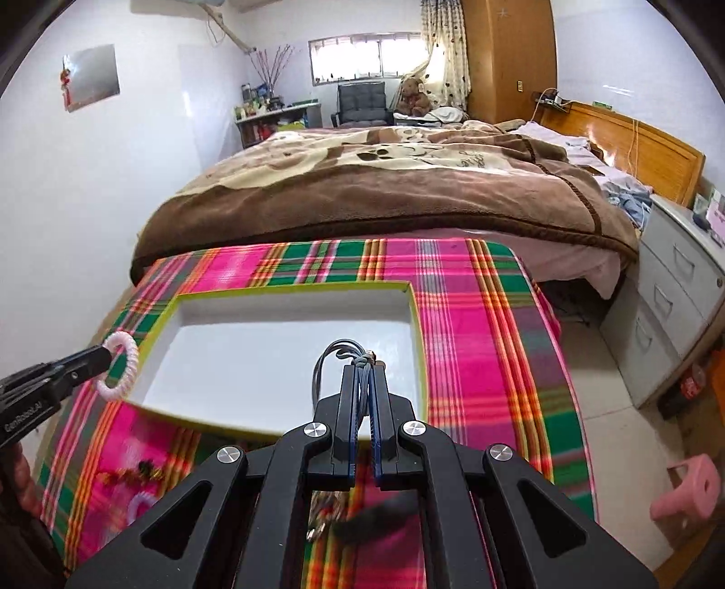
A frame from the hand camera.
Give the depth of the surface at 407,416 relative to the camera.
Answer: 85 millimetres
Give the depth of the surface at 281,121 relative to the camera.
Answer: 2182 millimetres
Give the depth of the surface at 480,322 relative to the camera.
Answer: 261 millimetres
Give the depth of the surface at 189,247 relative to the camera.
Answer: 694 millimetres
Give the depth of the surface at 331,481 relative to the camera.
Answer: 63 millimetres
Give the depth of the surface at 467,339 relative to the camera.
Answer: 248 millimetres
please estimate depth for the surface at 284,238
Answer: 677 millimetres
